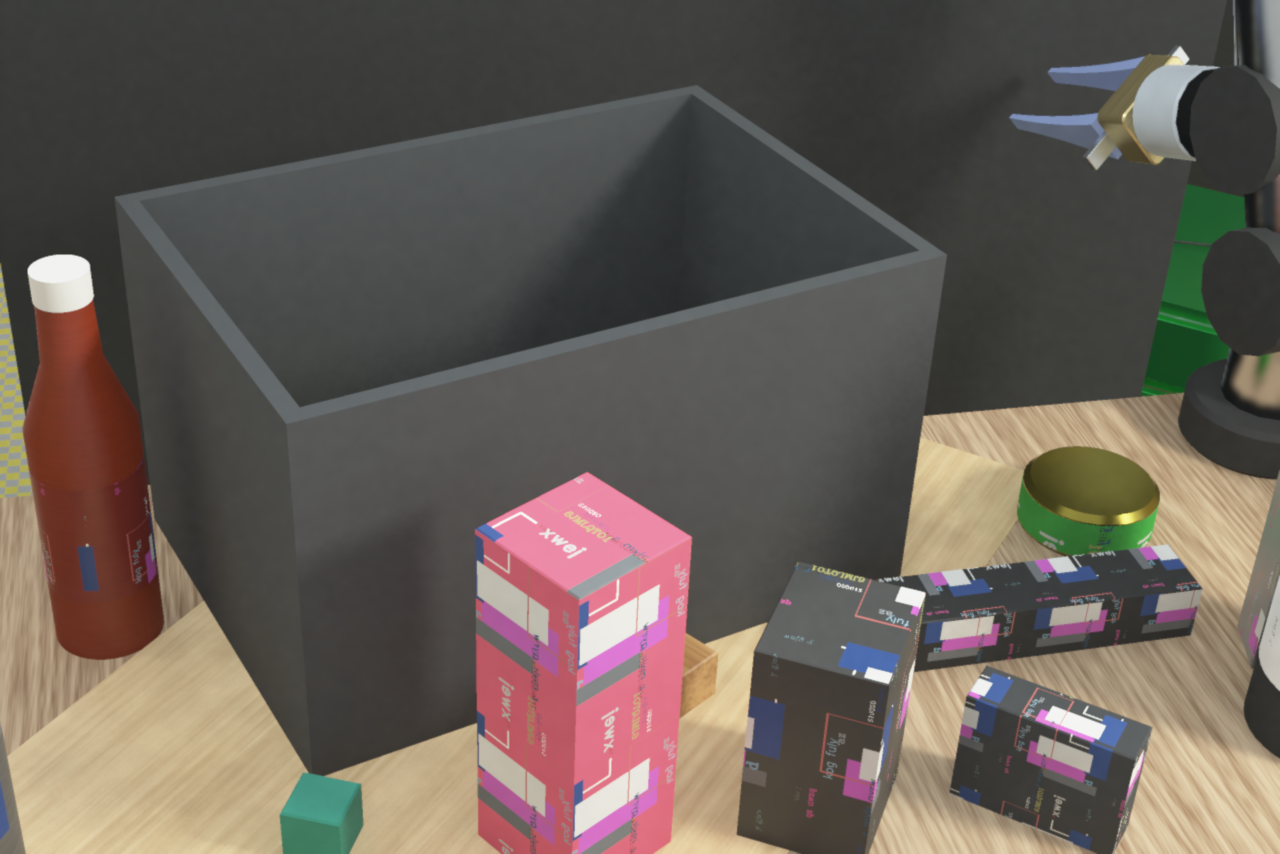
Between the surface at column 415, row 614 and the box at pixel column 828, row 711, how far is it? 21.7 centimetres
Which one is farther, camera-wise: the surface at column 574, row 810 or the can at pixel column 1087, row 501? the can at pixel column 1087, row 501
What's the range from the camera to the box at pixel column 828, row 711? 88.7 centimetres
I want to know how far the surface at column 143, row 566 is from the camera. 103.2 centimetres
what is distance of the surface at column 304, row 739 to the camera 96.6 centimetres
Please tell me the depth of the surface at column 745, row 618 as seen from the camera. 108.5 centimetres
